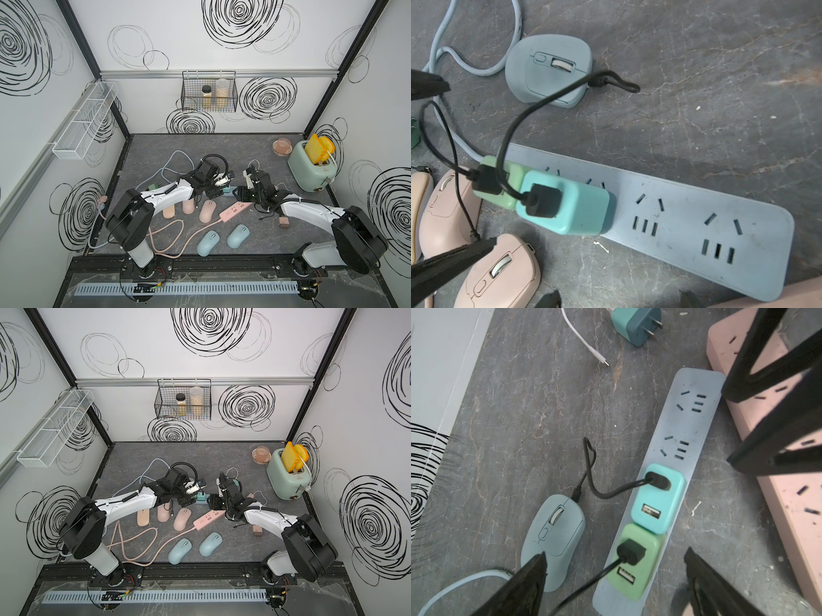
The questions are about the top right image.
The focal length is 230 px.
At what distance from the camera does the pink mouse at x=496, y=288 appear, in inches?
7.0 in

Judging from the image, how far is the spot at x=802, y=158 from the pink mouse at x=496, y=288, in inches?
9.1 in

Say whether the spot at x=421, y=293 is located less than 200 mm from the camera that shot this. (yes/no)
yes

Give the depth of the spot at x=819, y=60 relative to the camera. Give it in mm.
143 mm

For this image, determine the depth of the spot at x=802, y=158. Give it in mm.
134 mm

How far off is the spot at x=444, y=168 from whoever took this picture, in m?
0.305 m

